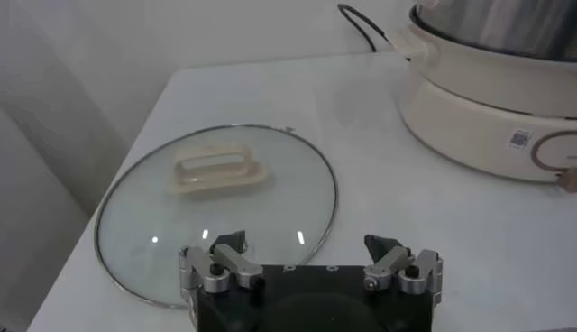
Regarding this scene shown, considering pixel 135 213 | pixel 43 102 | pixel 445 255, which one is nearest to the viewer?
pixel 445 255

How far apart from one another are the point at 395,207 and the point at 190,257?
0.24 m

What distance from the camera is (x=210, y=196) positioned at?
35.4 cm

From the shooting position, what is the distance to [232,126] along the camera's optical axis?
461 mm

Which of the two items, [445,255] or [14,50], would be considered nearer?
[445,255]

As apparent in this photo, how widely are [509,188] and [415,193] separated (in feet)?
0.36

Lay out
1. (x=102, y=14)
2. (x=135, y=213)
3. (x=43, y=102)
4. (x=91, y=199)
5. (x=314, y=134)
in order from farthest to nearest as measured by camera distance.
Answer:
1. (x=91, y=199)
2. (x=43, y=102)
3. (x=102, y=14)
4. (x=314, y=134)
5. (x=135, y=213)

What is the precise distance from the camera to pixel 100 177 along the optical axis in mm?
798

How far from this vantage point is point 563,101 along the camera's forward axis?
0.28 meters

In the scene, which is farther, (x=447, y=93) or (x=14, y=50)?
(x=14, y=50)

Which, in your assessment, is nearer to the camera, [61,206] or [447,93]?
[447,93]

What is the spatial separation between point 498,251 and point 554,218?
0.09 metres

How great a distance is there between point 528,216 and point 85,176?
936mm

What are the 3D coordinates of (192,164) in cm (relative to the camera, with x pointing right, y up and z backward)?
(-10.7, 0.3, -32.6)

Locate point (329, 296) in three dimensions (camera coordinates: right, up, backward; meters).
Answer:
(0.019, -0.061, -0.139)

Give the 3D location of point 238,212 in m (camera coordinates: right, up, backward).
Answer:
(-0.058, -0.051, -0.334)

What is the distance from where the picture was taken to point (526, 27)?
25.7 cm

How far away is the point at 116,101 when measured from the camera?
0.68 m

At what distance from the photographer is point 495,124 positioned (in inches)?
12.53

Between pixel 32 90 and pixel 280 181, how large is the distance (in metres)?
0.64

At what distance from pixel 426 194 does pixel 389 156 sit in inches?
3.00

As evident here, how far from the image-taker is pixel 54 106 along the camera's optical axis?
2.169 ft

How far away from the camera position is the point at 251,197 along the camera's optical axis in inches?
13.79
